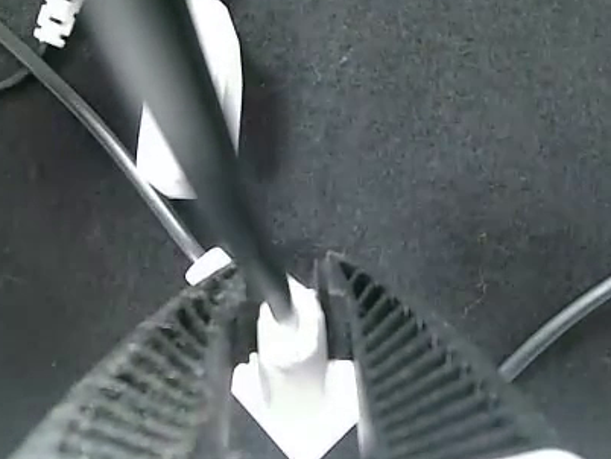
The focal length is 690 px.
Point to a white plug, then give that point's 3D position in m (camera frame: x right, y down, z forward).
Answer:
[289, 335], at (-0.003, 0.018, 0.119)

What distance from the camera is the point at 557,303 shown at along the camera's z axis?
182 millimetres

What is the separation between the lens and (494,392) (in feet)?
0.311

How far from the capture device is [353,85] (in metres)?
0.193

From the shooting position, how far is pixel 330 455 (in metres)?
0.184

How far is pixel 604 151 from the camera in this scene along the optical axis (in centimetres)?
18.4

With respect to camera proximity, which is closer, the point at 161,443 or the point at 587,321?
the point at 161,443

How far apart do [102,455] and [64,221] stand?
122mm

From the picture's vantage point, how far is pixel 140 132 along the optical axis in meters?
0.197

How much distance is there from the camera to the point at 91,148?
0.199m

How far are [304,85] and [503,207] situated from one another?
0.065m

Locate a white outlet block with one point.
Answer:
(298, 414)

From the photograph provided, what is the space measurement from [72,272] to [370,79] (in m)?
0.099

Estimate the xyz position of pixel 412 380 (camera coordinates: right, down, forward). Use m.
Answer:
(0.015, 0.021, 0.098)

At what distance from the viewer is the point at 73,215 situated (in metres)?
0.197

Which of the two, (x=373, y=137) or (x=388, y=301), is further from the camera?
(x=373, y=137)

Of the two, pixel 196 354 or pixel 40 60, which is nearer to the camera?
pixel 196 354

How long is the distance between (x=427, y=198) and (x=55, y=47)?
0.117 m

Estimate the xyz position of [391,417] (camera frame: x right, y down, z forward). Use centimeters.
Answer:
(1.1, 2.4, 9.2)
